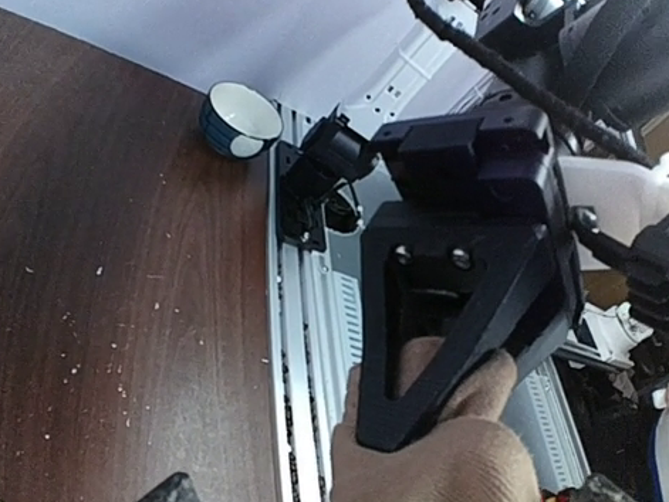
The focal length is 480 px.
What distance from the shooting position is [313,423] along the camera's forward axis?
45.3 centimetres

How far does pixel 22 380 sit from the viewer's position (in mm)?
313

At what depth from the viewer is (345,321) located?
0.568 metres

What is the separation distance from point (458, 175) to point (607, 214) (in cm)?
5.5

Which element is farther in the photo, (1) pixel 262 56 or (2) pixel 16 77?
(1) pixel 262 56

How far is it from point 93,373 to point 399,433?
0.323 m

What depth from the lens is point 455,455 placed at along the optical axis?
0.104m

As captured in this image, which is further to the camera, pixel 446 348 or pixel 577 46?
pixel 577 46

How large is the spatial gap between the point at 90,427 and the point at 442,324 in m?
0.306

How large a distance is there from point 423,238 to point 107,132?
1.631 ft

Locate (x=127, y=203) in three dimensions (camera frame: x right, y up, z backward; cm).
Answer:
(-22.3, 5.1, -48.1)

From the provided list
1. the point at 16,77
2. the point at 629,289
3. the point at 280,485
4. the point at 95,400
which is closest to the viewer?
the point at 629,289

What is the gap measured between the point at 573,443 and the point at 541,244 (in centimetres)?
73.4

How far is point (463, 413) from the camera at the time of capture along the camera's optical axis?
0.120 meters

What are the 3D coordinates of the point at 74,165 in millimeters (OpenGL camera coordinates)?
(-283, 93, -465)

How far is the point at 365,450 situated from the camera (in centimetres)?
12.5

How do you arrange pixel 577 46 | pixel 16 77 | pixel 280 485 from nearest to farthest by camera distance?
pixel 577 46 < pixel 280 485 < pixel 16 77

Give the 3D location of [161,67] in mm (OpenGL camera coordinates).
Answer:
(-287, 297, -712)

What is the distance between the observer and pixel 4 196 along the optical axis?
391mm

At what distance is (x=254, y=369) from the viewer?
0.456 meters

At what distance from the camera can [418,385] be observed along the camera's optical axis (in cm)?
12.9

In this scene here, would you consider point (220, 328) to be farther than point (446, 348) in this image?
Yes

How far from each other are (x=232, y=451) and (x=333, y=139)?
0.357m
